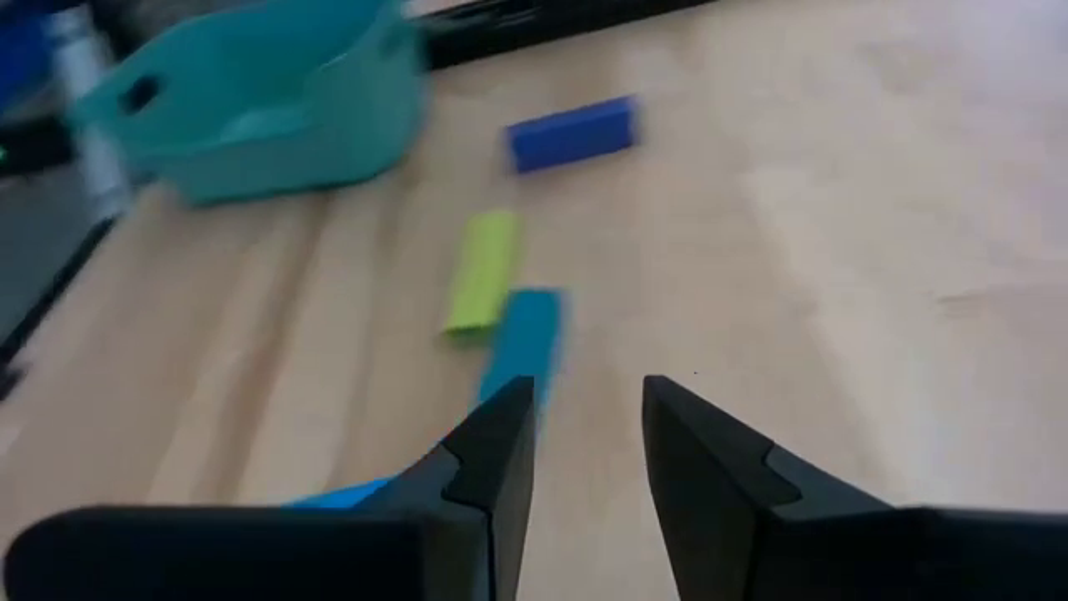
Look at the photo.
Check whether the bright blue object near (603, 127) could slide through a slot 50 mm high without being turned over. Yes.
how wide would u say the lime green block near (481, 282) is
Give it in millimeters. 24
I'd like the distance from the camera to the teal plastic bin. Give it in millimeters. 446
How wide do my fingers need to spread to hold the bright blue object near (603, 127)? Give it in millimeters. 27
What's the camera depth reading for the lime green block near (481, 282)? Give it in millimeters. 247
